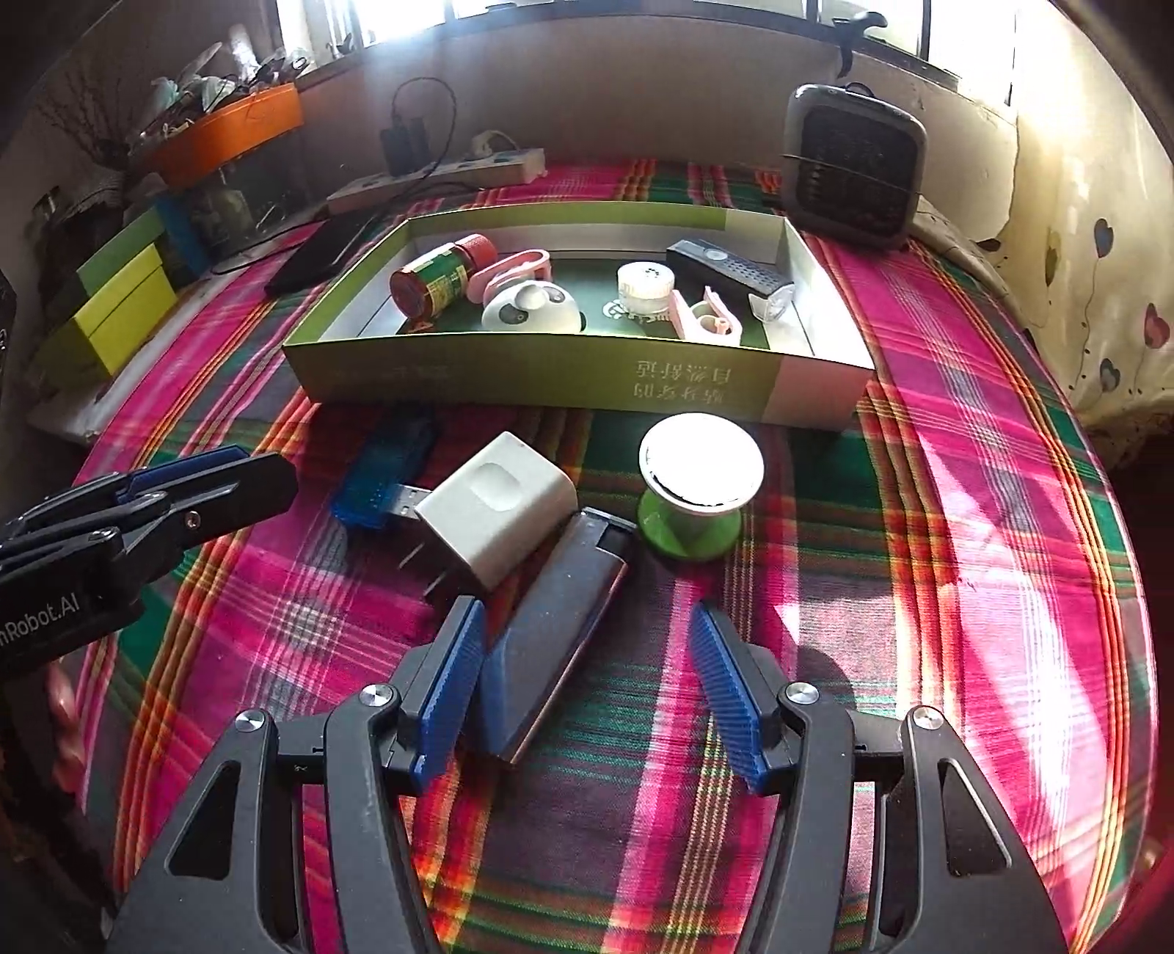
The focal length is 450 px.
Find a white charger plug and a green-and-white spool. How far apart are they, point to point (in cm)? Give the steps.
White charger plug: at (496, 511), depth ≈ 12.5 cm
Green-and-white spool: at (698, 485), depth ≈ 11.3 cm
Difference across the image ≈ 5.4 cm
Depth difference = 12.5 − 11.3 = 1.2 cm
Straight-line distance = √(difference across the image² + depth difference²) = √(5.4² + 1.2²) = 5.5 cm
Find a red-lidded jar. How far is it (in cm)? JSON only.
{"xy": [439, 283], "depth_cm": 19.8}
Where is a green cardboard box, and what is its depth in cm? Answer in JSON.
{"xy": [558, 375], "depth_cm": 15.8}
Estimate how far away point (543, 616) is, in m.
0.115
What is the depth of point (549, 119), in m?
0.390
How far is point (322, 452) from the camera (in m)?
0.170
